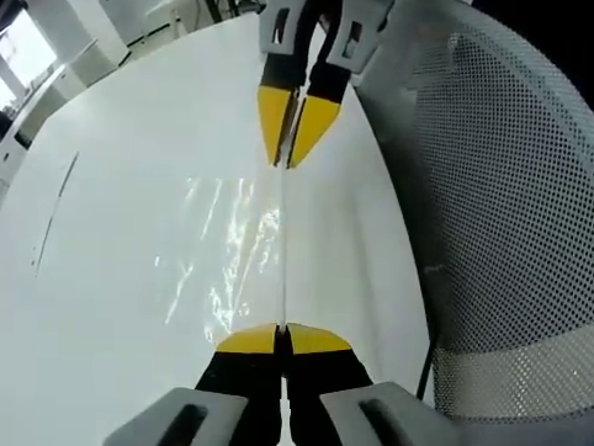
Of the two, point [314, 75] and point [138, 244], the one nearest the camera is point [314, 75].
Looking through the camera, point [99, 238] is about 29.7 centimeters away.
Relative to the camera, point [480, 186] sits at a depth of 16.8 centimeters.
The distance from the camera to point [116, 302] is 24.6 centimeters.
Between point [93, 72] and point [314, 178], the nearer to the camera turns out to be point [314, 178].
